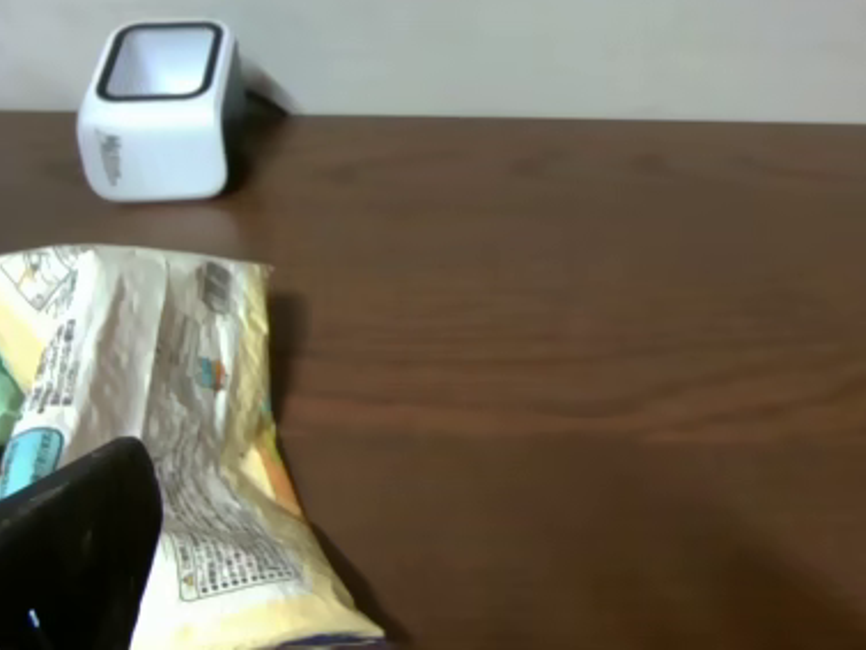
The gripper needs to line up with the barcode at x=214, y=274; what side-to-side move does that take? Use inches.
Answer:
5.4 inches left.
Is the packet at x=143, y=350 inside 20 inches of the manipulator's finger tips? (Y/N)
Answer:
Y.
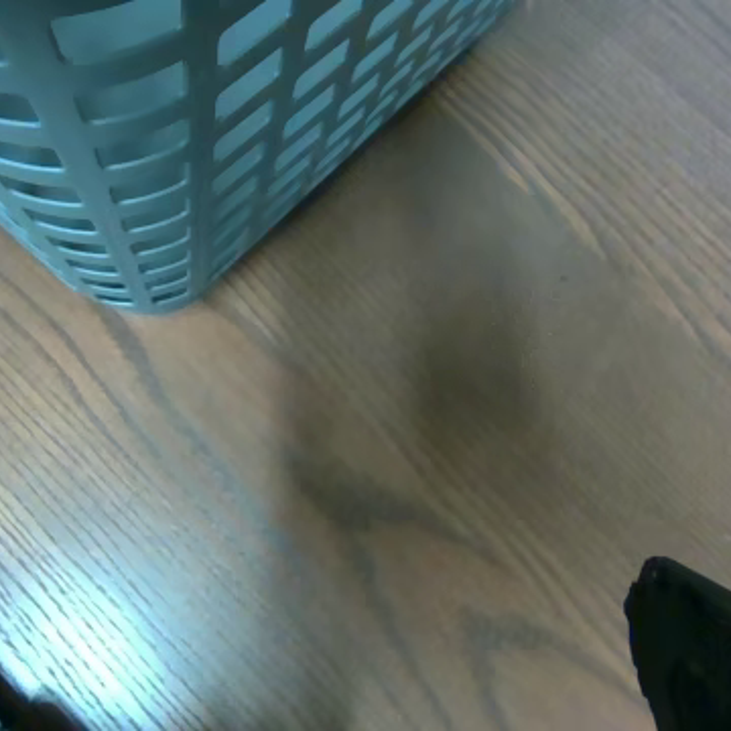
The gripper needs to line up with the basket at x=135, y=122; what side-to-side move does that take? Use inches.
Answer:
1.6 inches left.
